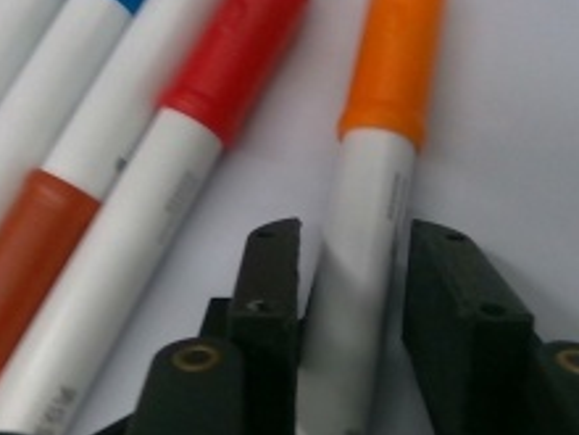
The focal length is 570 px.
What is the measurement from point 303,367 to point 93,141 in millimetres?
62

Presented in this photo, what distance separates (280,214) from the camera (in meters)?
0.12

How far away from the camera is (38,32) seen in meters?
0.13

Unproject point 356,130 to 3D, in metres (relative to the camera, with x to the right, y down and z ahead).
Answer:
(0.013, -0.017, 0.113)

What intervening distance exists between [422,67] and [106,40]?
0.07 metres

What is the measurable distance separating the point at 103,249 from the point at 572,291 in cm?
9.1

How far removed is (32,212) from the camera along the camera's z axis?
112 millimetres

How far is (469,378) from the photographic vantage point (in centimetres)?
6.8

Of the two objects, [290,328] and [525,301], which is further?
[525,301]

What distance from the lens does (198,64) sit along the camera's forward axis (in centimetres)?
11.7

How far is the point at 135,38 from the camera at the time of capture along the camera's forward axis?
122 millimetres

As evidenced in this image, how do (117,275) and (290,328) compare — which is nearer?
(290,328)

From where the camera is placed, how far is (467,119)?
0.12 meters

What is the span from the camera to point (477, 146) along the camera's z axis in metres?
0.12

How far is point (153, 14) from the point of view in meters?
0.12

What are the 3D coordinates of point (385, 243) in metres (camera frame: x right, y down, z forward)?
(0.015, 0.004, 0.091)

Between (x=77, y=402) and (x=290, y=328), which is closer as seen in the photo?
(x=290, y=328)

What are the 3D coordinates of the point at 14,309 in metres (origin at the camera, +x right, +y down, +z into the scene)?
(-0.052, 0.017, 0.108)

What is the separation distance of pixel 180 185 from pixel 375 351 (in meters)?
0.05

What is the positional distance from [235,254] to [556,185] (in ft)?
0.22

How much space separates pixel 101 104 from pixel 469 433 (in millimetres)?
92
